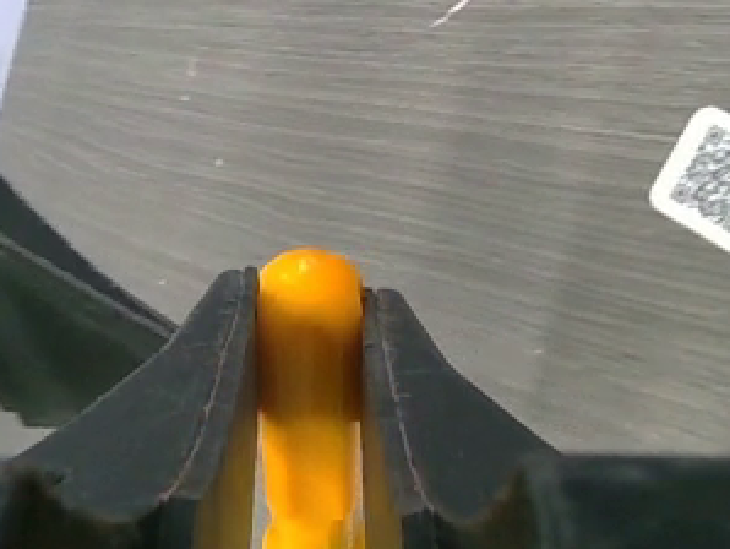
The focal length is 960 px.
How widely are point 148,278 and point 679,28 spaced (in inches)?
12.31

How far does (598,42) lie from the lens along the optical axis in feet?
1.112

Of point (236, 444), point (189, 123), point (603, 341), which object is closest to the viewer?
point (236, 444)

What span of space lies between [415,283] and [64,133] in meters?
0.327

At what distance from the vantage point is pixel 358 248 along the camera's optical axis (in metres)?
0.410

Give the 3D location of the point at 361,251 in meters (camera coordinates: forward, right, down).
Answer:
(0.409, -0.002, -0.010)

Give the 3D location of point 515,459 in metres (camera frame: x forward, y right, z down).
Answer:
(0.081, 0.012, 0.015)

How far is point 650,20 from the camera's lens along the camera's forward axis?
1.067 ft

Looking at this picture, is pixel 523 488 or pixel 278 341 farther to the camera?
pixel 278 341

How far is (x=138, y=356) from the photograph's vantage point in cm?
19.7

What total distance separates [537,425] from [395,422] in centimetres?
25.9

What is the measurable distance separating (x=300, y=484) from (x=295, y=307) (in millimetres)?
37

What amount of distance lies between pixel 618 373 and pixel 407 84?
6.03 inches

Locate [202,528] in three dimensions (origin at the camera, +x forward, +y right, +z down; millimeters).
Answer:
(71, -12, 18)

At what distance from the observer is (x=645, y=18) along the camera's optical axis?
0.327 metres

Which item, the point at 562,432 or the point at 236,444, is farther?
the point at 562,432

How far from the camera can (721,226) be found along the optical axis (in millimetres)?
279

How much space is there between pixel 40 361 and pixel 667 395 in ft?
0.632

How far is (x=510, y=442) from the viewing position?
85 mm

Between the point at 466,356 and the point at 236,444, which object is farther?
the point at 466,356

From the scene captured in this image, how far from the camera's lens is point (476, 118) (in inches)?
14.72

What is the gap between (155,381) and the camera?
10.0cm

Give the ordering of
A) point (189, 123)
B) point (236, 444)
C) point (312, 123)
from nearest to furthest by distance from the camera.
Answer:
1. point (236, 444)
2. point (312, 123)
3. point (189, 123)
